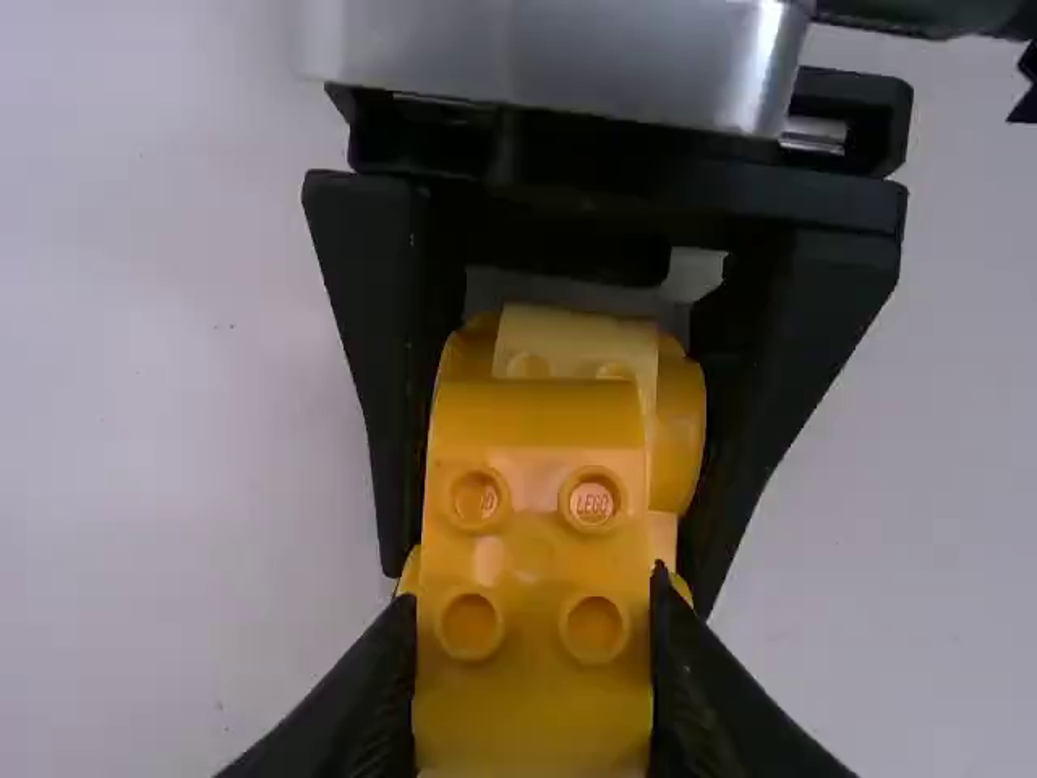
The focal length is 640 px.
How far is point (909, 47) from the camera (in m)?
0.205
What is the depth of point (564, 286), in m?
0.169
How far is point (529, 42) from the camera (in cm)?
6.2
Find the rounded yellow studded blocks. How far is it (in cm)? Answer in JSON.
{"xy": [535, 440], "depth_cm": 9.1}
